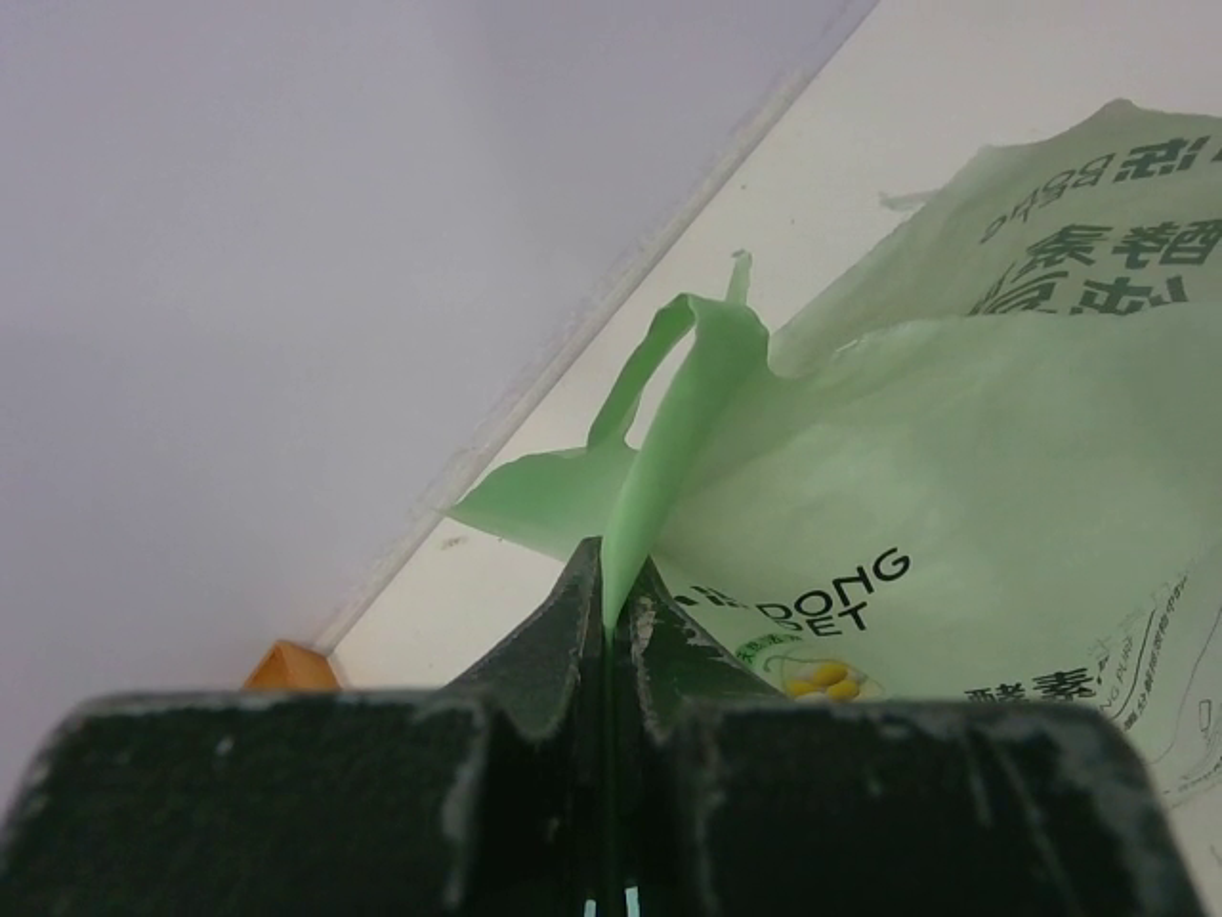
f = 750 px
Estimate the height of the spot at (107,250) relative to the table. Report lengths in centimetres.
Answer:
30.9 cm
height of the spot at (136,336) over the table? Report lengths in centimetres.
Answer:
26.8 cm
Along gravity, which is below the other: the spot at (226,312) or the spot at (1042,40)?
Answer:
The spot at (1042,40)
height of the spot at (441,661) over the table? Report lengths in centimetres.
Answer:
0.0 cm
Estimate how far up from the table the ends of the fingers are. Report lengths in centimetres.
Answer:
26.8 cm
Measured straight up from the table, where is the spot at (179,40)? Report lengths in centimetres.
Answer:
34.6 cm
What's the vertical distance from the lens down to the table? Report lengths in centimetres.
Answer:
37.7 cm
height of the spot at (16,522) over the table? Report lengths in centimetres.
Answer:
25.3 cm
